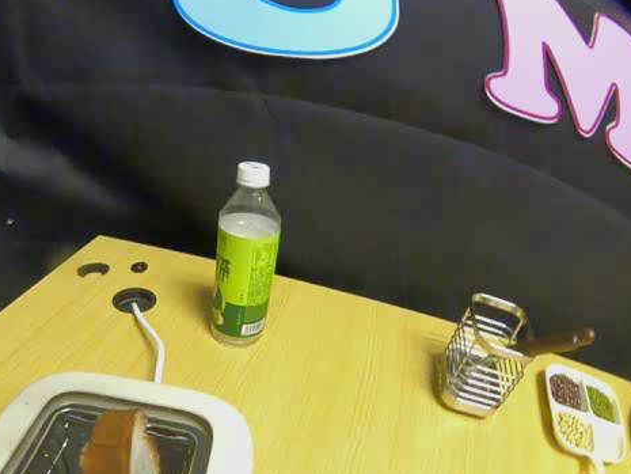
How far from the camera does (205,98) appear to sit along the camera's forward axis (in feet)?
1.906

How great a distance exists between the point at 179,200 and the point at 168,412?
52.3cm

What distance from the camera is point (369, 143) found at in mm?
585

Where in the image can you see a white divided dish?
[585, 414]

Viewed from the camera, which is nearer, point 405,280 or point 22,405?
point 22,405

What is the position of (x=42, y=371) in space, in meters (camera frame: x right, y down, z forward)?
(-0.273, 0.156, 0.370)

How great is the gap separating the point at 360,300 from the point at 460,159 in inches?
10.37

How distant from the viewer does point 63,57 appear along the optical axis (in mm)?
556

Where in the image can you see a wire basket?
(482, 356)

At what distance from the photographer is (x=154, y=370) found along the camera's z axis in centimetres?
40.9

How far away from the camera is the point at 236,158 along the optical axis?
615mm

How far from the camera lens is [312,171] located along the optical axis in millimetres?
611

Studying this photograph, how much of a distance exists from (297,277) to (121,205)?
1.013 feet

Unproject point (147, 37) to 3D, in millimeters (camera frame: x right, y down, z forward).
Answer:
(-192, -331, 544)

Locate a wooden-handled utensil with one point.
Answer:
(550, 344)

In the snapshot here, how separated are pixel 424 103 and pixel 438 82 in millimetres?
43

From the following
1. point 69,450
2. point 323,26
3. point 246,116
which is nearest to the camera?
point 69,450

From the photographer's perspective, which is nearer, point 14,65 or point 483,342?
point 483,342

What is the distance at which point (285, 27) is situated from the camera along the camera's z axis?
1.729ft

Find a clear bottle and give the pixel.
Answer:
[247,260]

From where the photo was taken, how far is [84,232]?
69.5cm

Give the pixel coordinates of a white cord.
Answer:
(151,340)

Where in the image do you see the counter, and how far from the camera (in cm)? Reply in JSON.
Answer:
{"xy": [353, 469], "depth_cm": 34.4}
